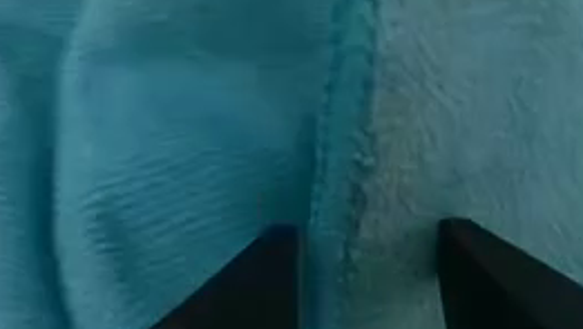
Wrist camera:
Tell me the distance from the viewpoint to pixel <126, 168>. In inches, please. Return JSON.
Answer: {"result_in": 4.7}
Give me the range from the camera to pixel <166, 68>. In inches, please. Return JSON.
Answer: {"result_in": 4.7}
What's the distance from my viewpoint to pixel <472, 54>? In inches, please. Return JSON.
Answer: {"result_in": 3.8}
Now find how far pixel <126, 168> is from pixel <389, 247>. In inches, please. Return JSON.
Answer: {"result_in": 1.8}
Next: depth of pixel <23, 184> minus depth of pixel <526, 83>. In inches, please. Return JSON.
Answer: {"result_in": 1.1}
Depth estimate for pixel <374, 106>, please. In inches, please. Return JSON.
Answer: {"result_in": 3.7}
Can you tell how far pixel <389, 247> is from the camera? In inches, please. Return JSON.
Answer: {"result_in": 4.1}
